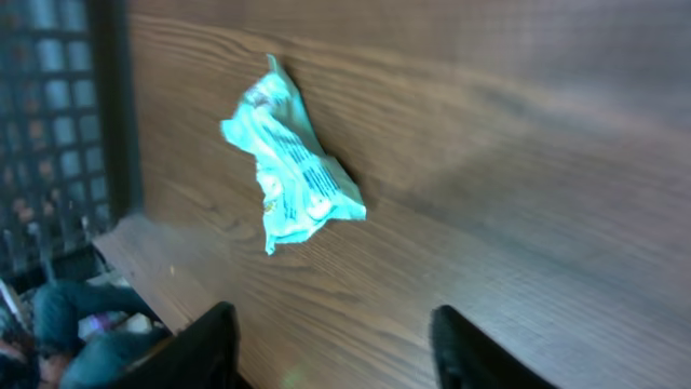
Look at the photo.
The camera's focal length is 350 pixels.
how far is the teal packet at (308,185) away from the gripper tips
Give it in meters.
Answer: 0.120 m in a straight line.
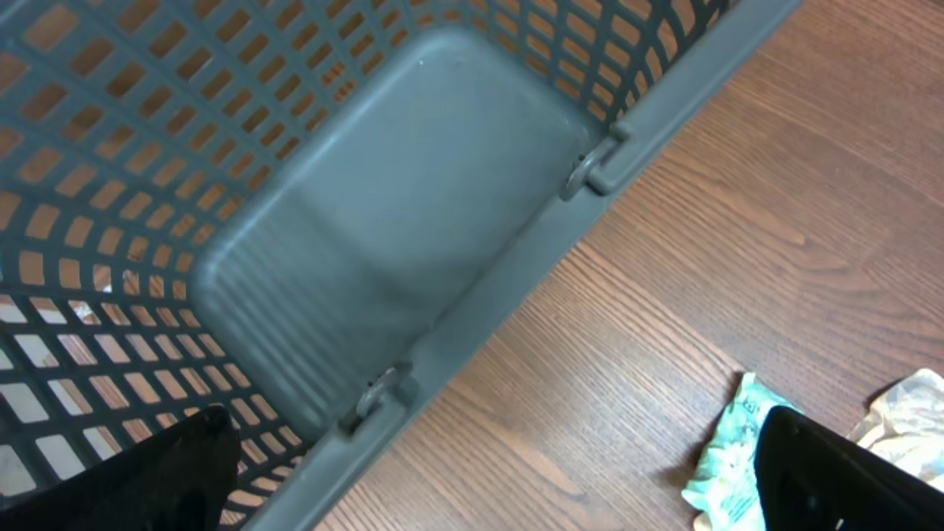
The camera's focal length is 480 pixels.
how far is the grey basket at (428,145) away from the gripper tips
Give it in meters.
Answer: 0.381 m in a straight line.
